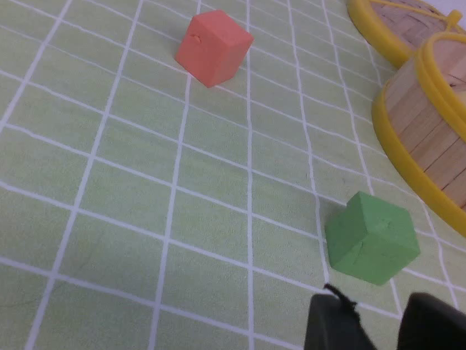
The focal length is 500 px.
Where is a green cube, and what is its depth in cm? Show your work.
Position in the image: (372, 242)
Opposite edges: (326, 222), (416, 256)
Size in pixels = sqrt((416 - 326)^2 + (256 - 222)^2) = 96 px
True size ≈ 5.4 cm
Depth = focal length * true size / size in pixels = 500 * 5.4 / 96 = 28.1 cm
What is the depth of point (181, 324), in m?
0.228
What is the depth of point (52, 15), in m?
0.345
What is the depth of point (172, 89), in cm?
34.8
